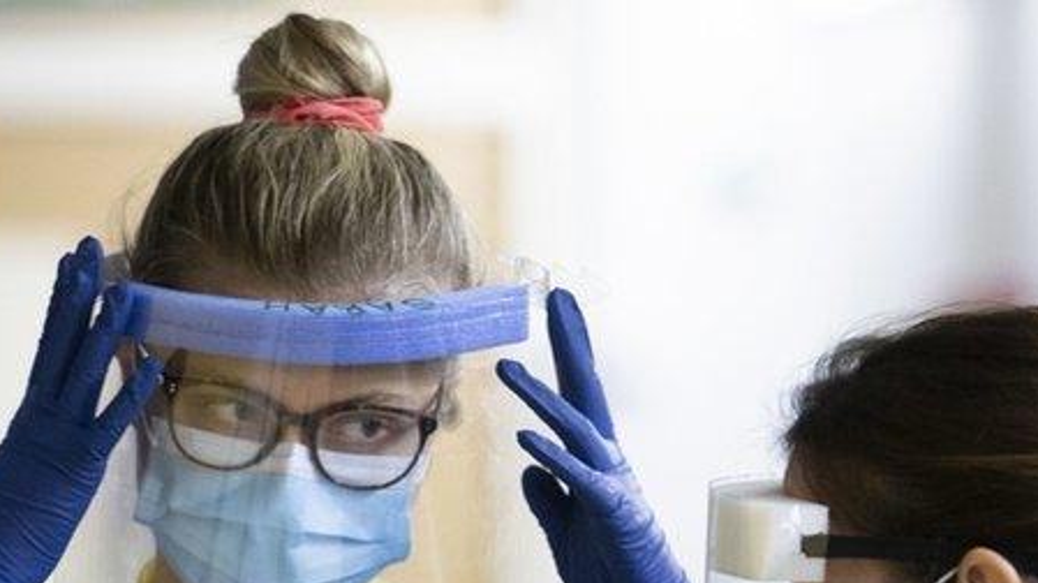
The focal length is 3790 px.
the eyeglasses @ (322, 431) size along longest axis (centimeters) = 13.1
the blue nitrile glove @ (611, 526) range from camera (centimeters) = 184.3
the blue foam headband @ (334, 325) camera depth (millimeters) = 1774
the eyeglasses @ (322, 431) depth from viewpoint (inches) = 71.2
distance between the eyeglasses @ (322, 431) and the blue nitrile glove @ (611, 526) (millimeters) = 150
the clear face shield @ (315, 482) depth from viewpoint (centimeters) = 180.6
